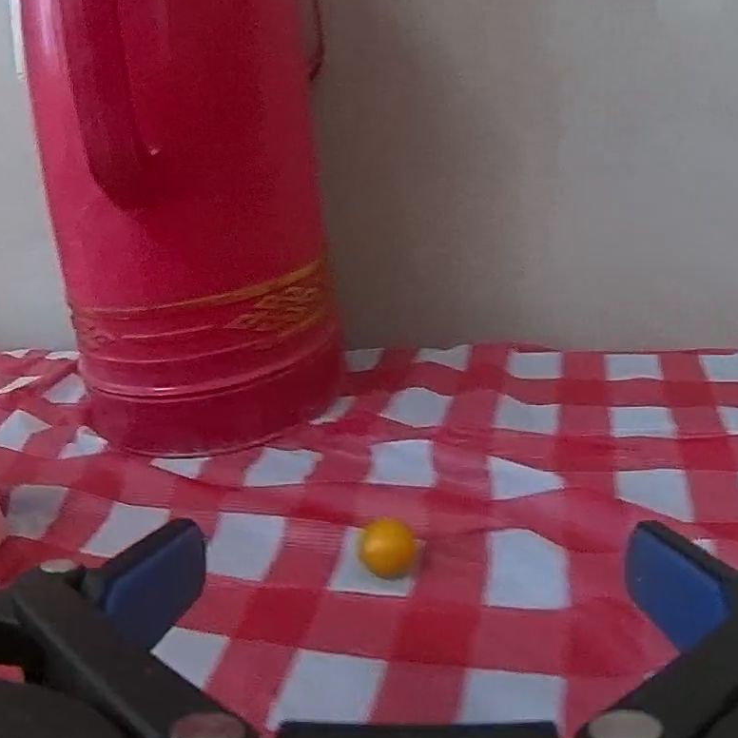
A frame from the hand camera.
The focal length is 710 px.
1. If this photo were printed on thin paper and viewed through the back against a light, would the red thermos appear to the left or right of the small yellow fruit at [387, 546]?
right
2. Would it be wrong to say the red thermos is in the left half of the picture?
no
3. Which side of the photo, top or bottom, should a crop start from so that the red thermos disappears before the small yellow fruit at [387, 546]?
top
